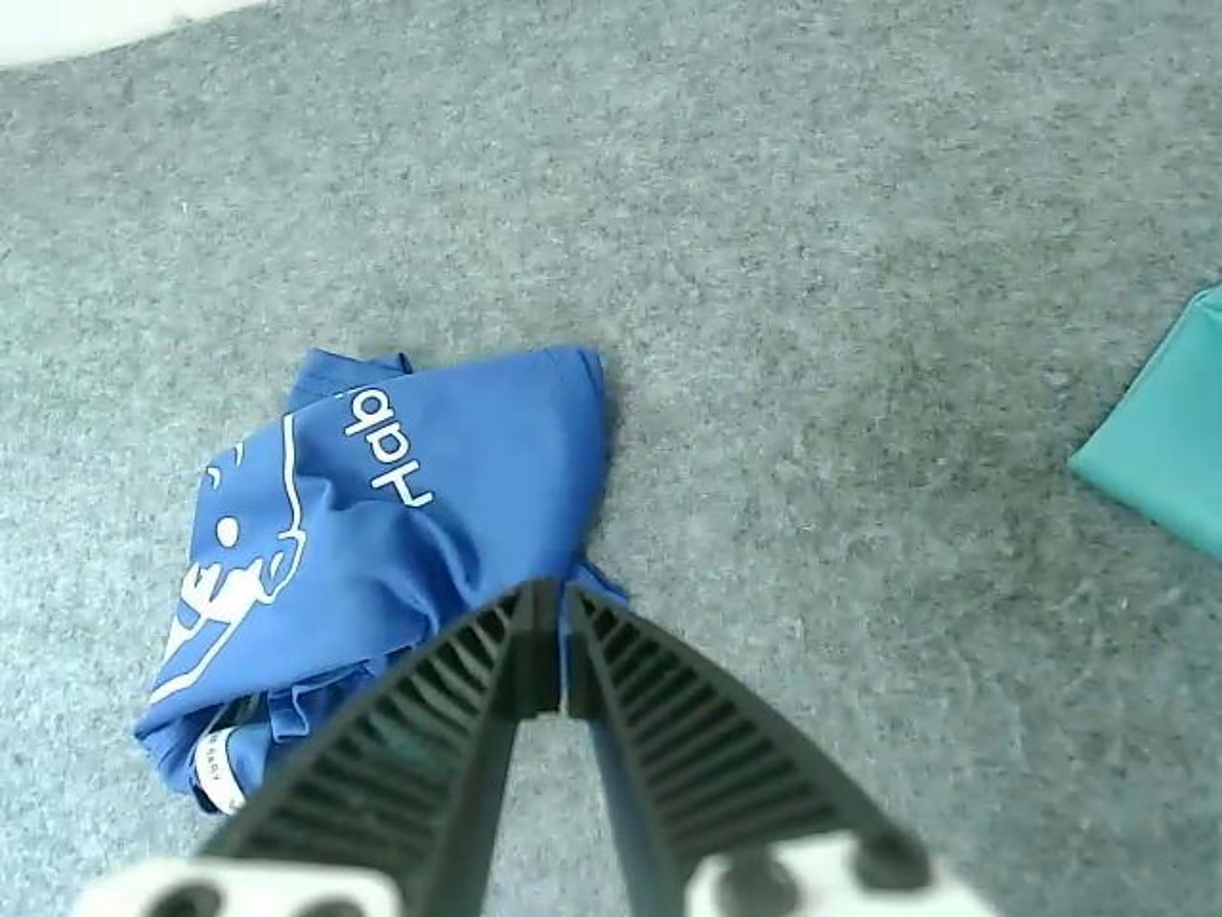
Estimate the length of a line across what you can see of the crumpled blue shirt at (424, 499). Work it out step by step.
Real size ~ 19.1 cm
Opposite edges: (168, 638), (606, 402)
Apparent size = sqrt((606 - 168)**2 + (638 - 402)**2) = 498 px
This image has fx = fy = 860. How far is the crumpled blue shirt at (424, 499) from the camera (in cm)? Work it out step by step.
Distance from the camera = focal length * real size / apparent size = 860 * 19.1 / 498 = 33.0 cm
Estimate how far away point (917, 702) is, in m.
0.297
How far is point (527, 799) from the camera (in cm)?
31.8
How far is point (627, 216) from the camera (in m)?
0.371
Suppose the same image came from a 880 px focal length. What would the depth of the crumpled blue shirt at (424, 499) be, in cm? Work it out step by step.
Distance from the camera = focal length * real size / apparent size = 880 * 19.1 / 498 = 33.8 cm
